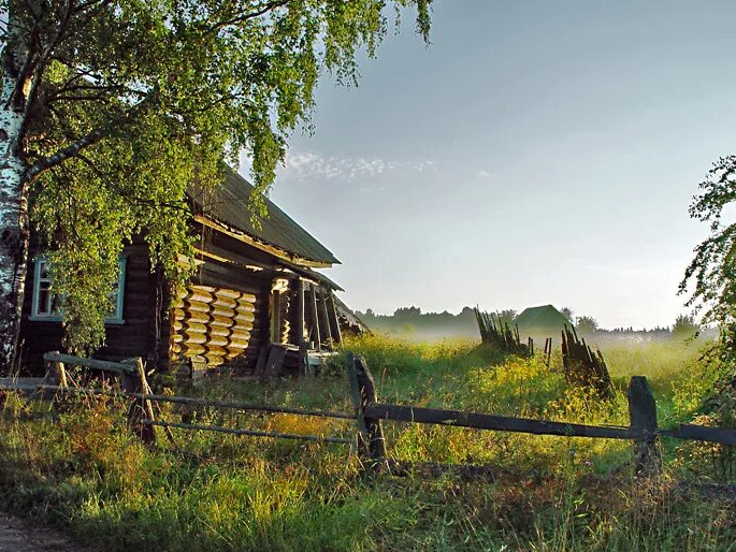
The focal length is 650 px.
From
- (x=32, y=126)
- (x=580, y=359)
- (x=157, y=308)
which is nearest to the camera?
(x=32, y=126)

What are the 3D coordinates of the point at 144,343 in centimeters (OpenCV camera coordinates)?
(-470, 141, 1350)

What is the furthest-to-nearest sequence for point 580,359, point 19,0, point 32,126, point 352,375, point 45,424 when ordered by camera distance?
1. point 580,359
2. point 32,126
3. point 19,0
4. point 45,424
5. point 352,375

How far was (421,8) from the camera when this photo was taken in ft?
35.7

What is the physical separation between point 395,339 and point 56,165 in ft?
49.8

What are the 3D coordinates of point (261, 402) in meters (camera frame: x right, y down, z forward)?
(-1.94, 2.30, 11.78)

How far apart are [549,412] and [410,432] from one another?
481cm

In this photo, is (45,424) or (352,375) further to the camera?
(45,424)

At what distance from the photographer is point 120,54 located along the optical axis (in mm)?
9445

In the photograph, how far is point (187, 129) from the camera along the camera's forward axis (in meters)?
9.93

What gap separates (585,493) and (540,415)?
5.57m

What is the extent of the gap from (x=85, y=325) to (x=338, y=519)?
313 inches

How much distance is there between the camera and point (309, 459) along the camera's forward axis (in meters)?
5.92

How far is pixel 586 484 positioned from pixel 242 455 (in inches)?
125

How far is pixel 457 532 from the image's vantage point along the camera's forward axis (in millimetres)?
4795

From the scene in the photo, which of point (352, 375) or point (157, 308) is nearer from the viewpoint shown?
point (352, 375)

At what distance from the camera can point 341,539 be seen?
4365 mm

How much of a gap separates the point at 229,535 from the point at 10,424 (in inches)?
149

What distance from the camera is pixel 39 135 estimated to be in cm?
1113

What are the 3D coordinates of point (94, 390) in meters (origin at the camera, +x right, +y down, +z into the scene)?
(-3.01, 1.26, 7.04)

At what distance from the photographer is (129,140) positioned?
9266 millimetres

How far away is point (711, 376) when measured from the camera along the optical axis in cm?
870

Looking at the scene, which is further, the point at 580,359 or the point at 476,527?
the point at 580,359
